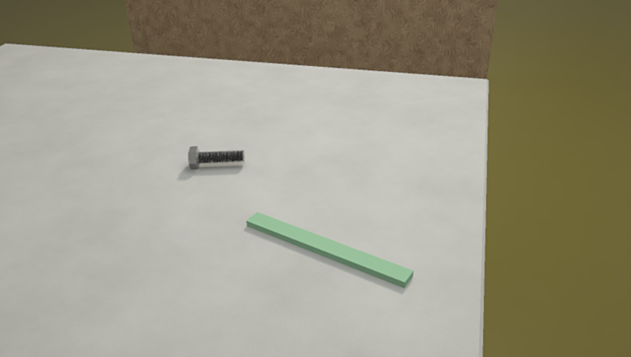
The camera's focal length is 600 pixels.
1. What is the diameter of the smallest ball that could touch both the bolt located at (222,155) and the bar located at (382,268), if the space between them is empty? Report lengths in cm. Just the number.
6.8
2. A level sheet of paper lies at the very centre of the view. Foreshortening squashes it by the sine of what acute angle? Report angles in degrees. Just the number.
32
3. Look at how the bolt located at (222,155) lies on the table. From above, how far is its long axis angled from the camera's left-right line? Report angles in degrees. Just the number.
2
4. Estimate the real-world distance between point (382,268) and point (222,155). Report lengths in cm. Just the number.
16.8
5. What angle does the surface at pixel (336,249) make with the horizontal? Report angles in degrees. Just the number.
0
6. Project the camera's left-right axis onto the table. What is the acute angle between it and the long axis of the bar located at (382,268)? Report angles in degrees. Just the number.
33
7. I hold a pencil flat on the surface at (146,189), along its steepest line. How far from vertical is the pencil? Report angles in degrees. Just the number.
90
